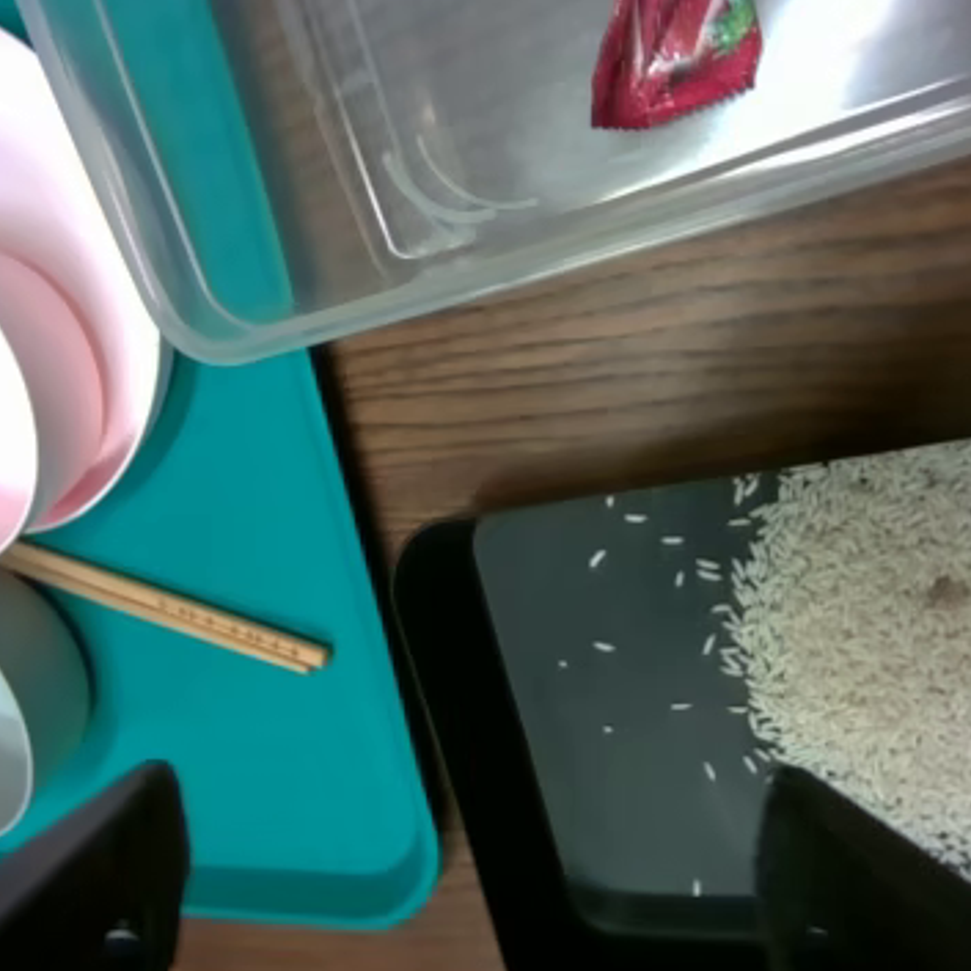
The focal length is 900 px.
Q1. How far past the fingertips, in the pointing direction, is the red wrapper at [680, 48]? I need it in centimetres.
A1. 17.4 centimetres

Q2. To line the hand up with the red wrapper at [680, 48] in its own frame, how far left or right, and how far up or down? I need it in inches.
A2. 2.0 inches to the right, then 3.1 inches up

